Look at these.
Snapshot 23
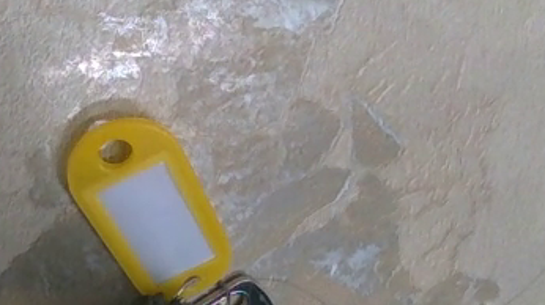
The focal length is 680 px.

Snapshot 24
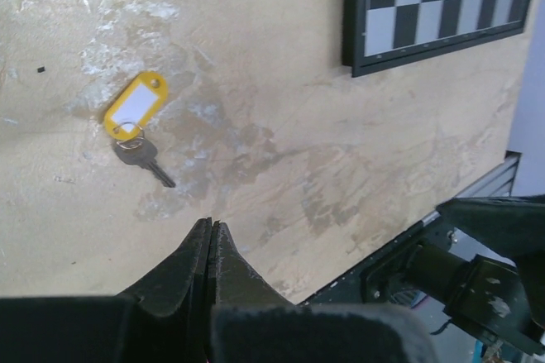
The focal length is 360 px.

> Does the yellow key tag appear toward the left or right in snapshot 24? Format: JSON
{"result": "left"}
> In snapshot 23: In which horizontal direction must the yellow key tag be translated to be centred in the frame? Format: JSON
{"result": "right"}
